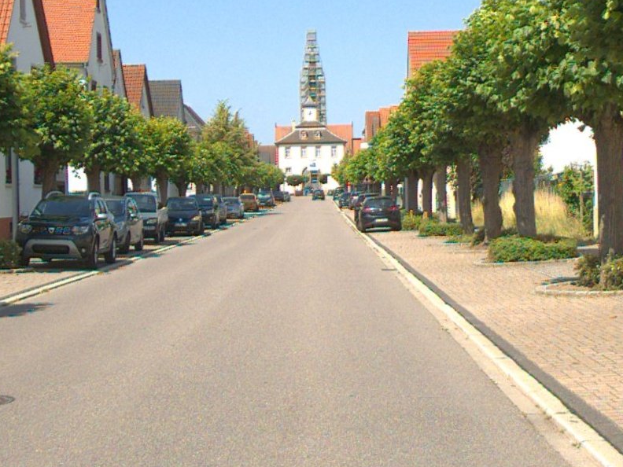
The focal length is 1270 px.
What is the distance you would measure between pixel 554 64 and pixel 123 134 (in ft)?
86.7

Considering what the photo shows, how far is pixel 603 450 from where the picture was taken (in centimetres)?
754

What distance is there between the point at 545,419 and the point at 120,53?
201 ft

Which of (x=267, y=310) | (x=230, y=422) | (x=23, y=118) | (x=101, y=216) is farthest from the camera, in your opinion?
(x=101, y=216)

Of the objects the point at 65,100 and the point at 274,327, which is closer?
the point at 274,327

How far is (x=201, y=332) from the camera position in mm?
14050

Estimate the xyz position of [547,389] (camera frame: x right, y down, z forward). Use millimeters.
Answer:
(1817, 1148, 9806)

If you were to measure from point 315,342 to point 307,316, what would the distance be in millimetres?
2793

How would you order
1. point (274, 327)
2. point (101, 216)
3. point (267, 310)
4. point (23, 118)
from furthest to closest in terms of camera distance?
point (101, 216) → point (23, 118) → point (267, 310) → point (274, 327)

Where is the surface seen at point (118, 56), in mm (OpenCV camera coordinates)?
(-10309, -8956, 67676)

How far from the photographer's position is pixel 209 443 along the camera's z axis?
307 inches

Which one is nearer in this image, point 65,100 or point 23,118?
point 23,118

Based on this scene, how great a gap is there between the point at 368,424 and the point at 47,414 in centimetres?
221

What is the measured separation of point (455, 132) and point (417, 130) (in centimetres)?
597

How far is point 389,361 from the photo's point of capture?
1168 centimetres

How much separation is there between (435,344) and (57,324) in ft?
16.7

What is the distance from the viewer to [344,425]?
27.4ft

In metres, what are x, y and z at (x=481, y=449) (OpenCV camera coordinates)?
(1.02, 1.23, 7.66)

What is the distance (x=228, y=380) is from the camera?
34.1 ft

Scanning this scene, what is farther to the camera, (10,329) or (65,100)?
(65,100)

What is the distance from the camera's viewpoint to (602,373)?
10.6 metres

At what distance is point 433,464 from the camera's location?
7.23 meters

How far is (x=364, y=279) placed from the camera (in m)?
23.3
